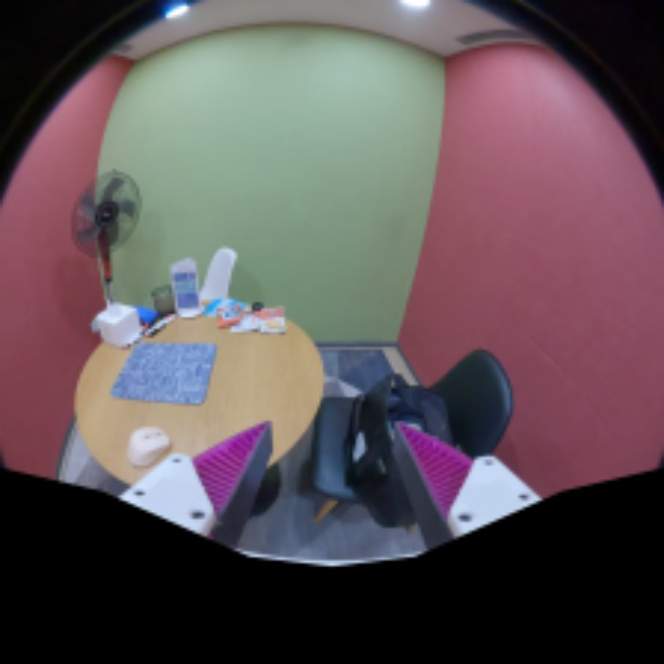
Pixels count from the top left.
> Let me know the depth of point (217, 140). (Unit: millimetres)
1096mm
> Point to a grey-blue rectangular mat, then give the depth in millimetres.
(167, 374), 593mm
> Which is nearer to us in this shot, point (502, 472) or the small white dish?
no small white dish in view
> Find the distance between point (217, 339) and the camera. (Unit: millimetres)
769mm
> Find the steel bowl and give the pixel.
not in frame
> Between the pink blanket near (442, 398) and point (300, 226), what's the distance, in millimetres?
not in this picture
